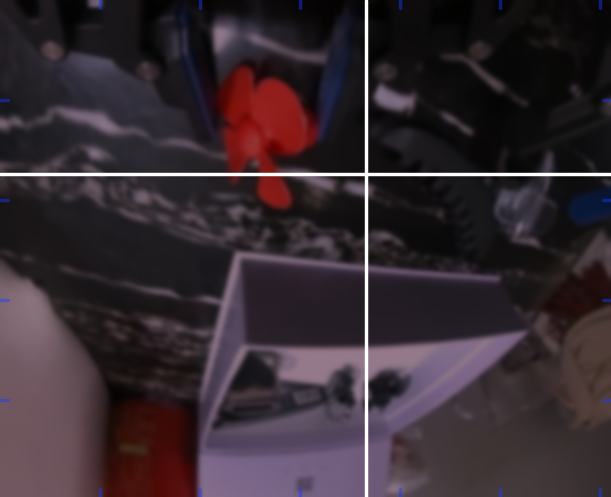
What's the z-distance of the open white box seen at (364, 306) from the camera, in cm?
17.7

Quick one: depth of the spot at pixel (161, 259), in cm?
16.9

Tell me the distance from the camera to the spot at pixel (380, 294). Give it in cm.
18.9

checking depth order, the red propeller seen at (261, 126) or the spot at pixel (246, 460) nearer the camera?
red propeller seen at (261, 126)

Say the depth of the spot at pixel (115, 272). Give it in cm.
17.0

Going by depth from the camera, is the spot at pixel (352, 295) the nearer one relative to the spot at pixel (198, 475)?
Yes

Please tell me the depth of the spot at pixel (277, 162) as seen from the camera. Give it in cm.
14.4

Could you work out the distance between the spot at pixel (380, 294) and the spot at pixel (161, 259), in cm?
12.8

